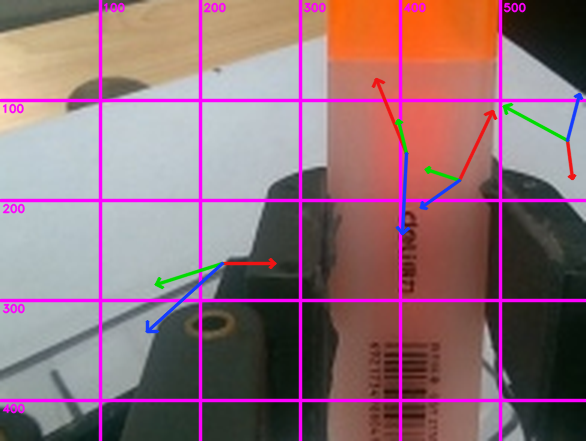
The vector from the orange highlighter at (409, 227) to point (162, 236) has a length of 19.9 cm.
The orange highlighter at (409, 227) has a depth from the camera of 9.1 cm.
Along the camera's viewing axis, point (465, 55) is 9.0 cm out.
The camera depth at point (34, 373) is 22.9 cm.
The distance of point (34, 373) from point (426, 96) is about 18.9 cm.
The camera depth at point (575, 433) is 7.6 cm.
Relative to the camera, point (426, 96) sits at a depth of 9.0 cm.
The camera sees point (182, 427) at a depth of 5.8 cm.
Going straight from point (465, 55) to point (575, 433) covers 5.2 cm.
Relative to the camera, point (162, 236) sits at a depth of 27.7 cm.
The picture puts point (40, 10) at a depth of 153.9 cm.
